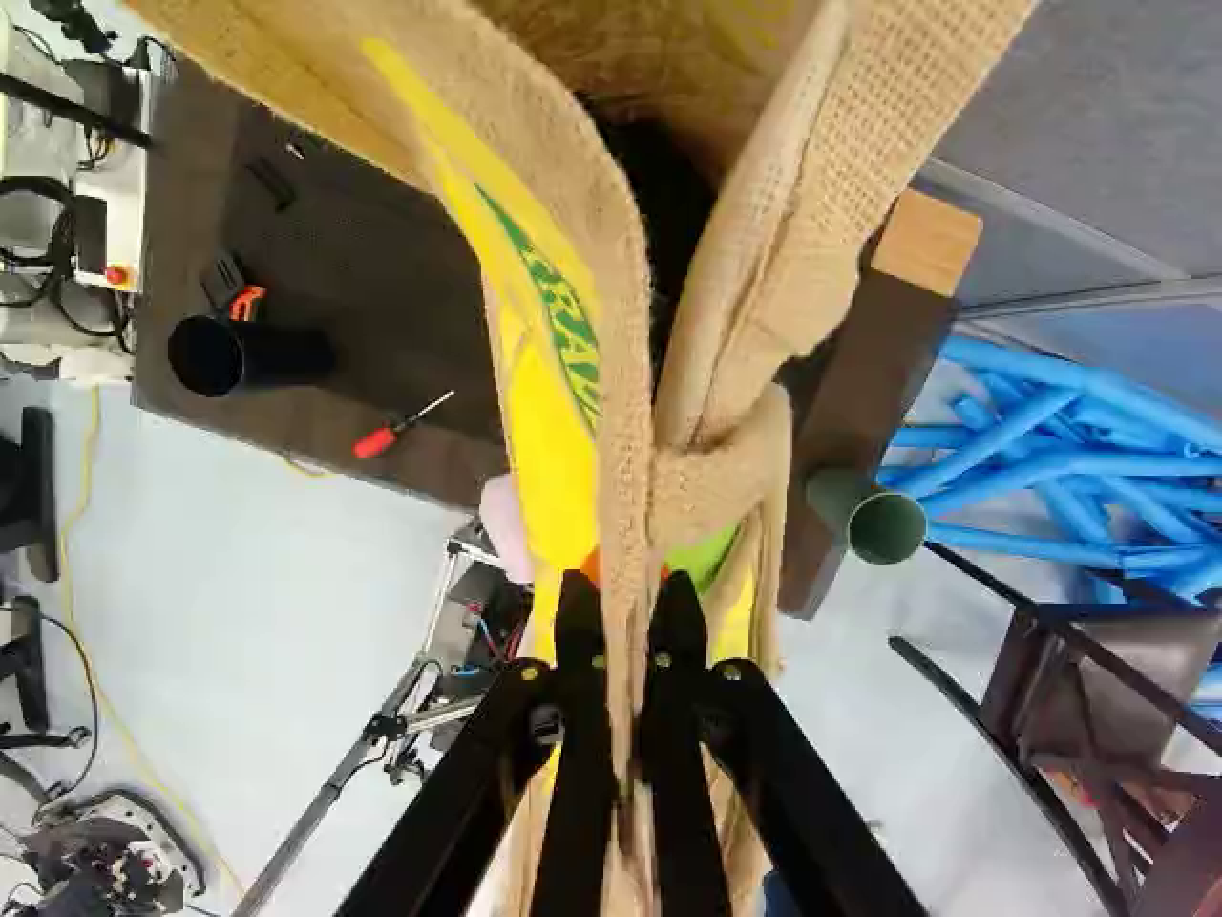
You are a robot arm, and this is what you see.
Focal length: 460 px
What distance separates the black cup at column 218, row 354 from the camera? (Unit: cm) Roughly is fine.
Looks like 50 cm.
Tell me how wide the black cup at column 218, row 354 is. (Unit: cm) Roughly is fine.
Around 7 cm, I'd say.
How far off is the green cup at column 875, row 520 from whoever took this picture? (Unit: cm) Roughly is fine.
Depth: 55 cm.
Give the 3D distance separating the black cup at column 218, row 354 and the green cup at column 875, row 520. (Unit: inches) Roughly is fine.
Estimated: 31 in.
